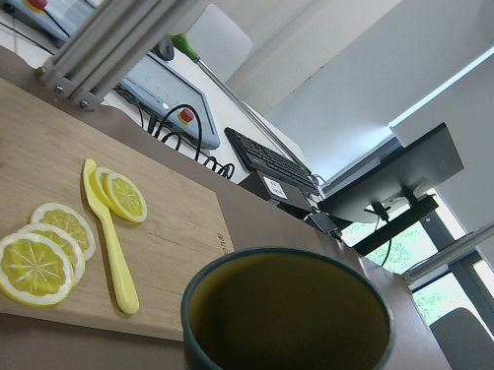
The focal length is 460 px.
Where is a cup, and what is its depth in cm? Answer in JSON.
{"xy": [278, 362], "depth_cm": 21.5}
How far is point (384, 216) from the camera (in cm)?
125.4
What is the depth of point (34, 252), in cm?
33.1
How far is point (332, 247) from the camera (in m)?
1.042
